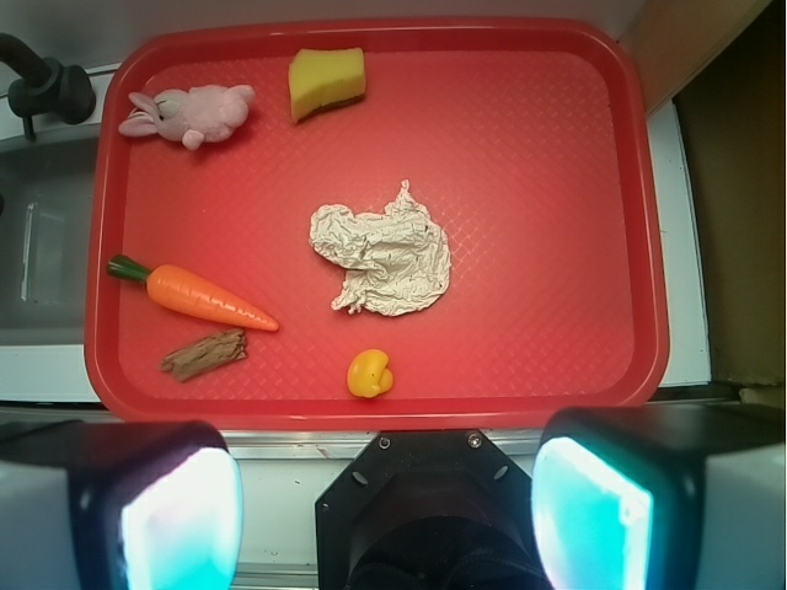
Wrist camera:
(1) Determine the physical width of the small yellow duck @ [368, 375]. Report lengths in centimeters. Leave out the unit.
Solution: 3.0
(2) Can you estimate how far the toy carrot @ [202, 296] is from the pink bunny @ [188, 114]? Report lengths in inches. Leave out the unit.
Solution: 5.2
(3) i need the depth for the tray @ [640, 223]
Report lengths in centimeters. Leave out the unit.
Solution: 27.9
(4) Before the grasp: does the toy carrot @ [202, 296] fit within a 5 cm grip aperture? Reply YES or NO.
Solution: YES.
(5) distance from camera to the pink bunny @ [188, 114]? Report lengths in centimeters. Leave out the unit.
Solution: 28.5
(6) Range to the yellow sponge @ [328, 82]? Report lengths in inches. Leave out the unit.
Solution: 11.2
